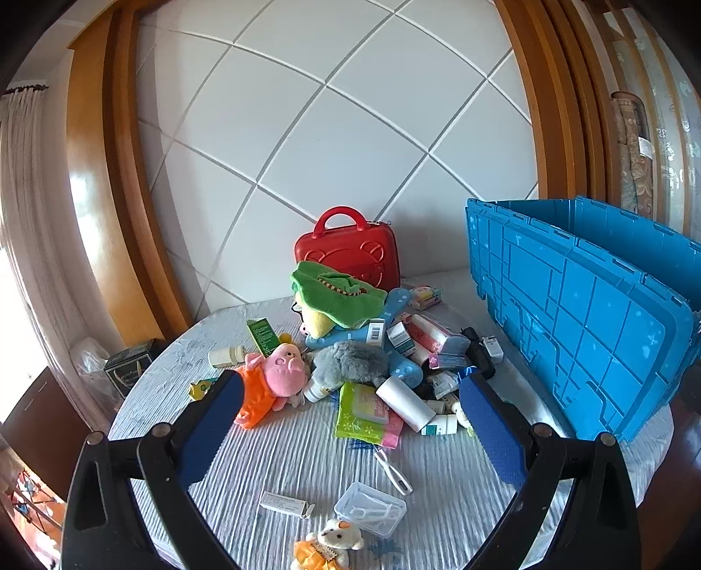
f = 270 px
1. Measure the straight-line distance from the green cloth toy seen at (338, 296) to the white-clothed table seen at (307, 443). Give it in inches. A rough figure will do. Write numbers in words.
Eleven inches
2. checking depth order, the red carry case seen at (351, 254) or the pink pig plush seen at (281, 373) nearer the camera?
The pink pig plush
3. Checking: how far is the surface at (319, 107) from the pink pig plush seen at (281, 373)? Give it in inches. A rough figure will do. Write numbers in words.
Thirty-two inches
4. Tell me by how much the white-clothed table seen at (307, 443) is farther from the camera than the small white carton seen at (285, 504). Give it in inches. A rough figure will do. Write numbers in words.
Five inches
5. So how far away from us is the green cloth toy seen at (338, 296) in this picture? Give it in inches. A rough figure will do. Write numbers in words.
Twenty-one inches
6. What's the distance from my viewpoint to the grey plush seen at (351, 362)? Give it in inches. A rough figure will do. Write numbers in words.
Eighteen inches
